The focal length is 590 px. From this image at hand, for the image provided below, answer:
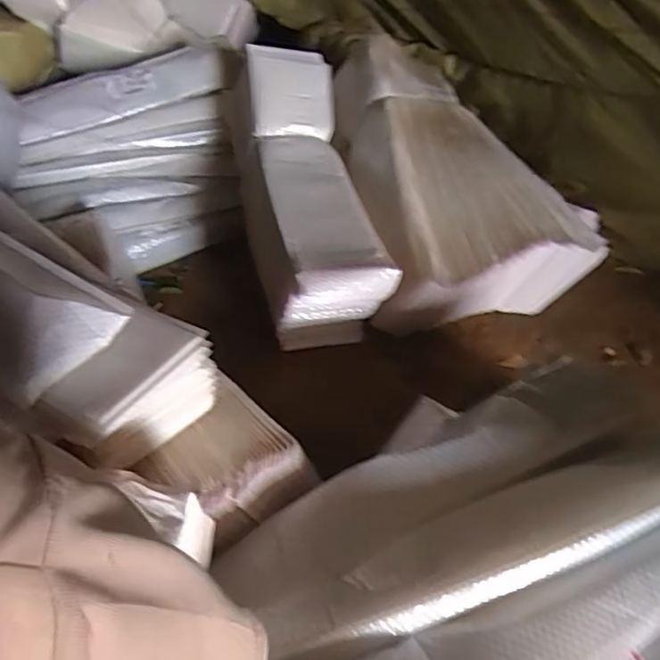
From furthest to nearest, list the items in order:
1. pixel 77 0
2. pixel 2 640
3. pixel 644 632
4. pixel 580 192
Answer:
pixel 77 0
pixel 580 192
pixel 644 632
pixel 2 640

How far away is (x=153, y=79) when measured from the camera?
1491 mm

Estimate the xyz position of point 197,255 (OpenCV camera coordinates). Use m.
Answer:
(-0.322, -0.181, 1.439)

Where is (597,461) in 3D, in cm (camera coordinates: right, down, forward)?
(32.2, 15.9, 71.3)

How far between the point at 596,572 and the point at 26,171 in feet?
4.36

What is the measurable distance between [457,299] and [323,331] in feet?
0.92

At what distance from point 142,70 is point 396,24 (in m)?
0.71

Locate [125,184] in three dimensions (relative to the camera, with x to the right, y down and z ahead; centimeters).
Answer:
(-49.9, -35.6, 144.4)

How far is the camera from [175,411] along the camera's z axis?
2.530 ft

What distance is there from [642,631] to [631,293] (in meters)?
0.93

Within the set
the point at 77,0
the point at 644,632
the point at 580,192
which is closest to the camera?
the point at 644,632

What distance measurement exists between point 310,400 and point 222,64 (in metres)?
0.94

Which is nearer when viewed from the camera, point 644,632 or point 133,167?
point 644,632

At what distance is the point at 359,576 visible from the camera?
678 mm

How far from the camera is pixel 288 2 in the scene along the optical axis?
186.9cm

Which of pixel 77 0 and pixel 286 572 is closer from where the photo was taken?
pixel 286 572

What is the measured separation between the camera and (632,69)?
3.925 feet

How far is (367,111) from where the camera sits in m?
1.42

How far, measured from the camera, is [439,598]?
606 millimetres

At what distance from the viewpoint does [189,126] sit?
1517 millimetres

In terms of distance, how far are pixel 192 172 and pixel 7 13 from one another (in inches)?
27.43

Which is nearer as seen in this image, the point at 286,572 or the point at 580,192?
the point at 286,572

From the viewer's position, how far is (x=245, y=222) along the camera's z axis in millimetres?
1419
